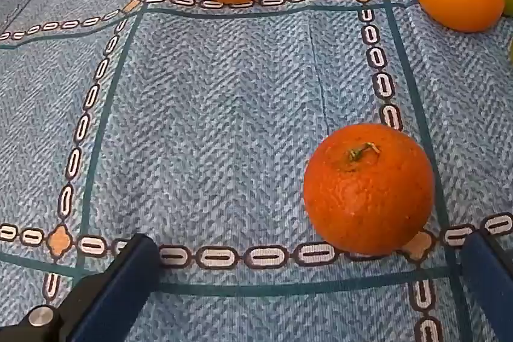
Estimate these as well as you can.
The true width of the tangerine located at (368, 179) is 0.04 m.
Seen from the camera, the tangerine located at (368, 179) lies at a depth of 0.09 m.
